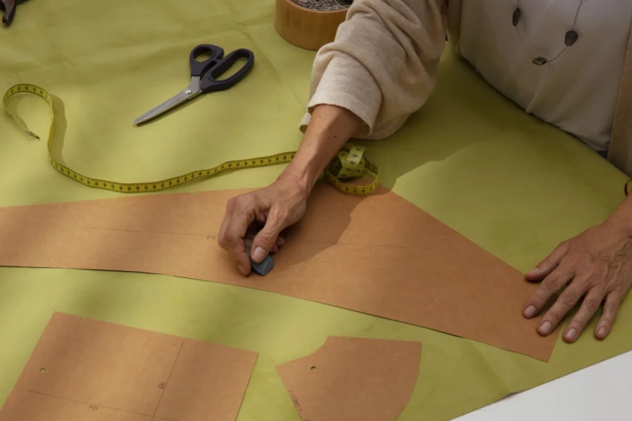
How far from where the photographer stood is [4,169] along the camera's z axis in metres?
1.49

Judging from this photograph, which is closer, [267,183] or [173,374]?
[173,374]

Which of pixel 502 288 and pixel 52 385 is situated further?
pixel 502 288

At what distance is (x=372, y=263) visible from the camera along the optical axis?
1371mm

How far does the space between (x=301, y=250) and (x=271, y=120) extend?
0.42 meters

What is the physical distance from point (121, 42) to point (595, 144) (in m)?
1.20

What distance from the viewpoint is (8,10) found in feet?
6.06

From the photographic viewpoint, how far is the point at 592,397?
3.90 feet

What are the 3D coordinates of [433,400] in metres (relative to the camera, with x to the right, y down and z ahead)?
(0.19, 0.31, 1.17)

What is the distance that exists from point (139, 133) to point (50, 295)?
0.48 m

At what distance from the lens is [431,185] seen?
154 cm

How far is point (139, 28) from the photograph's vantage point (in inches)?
74.2

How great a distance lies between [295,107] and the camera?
1723 mm

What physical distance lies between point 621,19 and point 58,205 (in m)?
1.16

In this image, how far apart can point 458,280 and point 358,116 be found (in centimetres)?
41

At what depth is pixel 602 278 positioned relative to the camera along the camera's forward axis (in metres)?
1.31

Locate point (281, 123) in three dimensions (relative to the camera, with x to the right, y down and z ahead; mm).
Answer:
(-82, -208, 1676)

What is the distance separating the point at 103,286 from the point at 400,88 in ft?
2.54

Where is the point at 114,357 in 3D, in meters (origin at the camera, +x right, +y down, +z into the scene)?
(-0.34, 0.25, 1.18)

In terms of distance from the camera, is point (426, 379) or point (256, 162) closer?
point (426, 379)

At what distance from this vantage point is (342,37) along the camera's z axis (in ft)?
5.04
